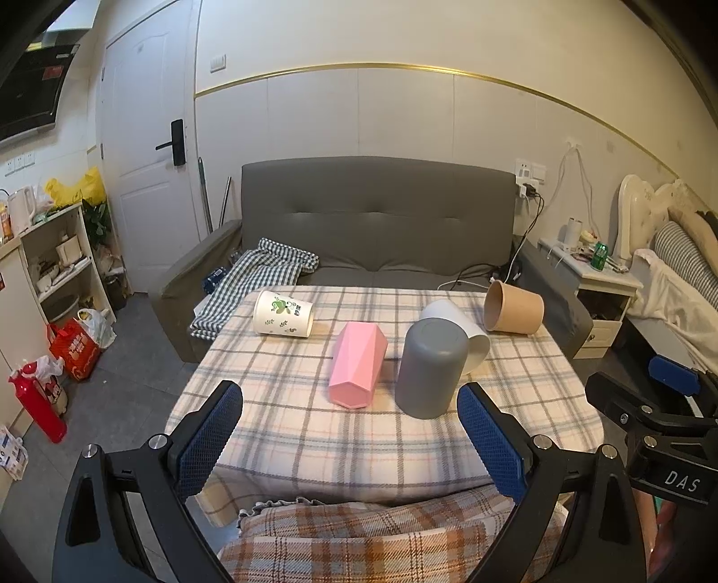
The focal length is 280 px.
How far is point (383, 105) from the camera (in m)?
0.897
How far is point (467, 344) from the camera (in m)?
0.259
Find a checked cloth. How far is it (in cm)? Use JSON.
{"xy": [255, 278], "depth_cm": 92.2}
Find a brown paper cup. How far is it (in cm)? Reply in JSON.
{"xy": [514, 307], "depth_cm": 38.4}
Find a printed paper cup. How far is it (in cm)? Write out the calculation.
Pixel: (282, 312)
Edges: (253, 311), (311, 316)
Apparent size = √((311 - 253)² + (316 - 311)²) = 58 px
Actual size ≈ 8.6 cm
Distance from the camera = focal length · actual size / apparent size = 280 · 8.6 / 58 = 41.5 cm
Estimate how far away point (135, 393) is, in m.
0.914
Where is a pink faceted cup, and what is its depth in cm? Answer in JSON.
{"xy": [356, 369], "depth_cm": 29.6}
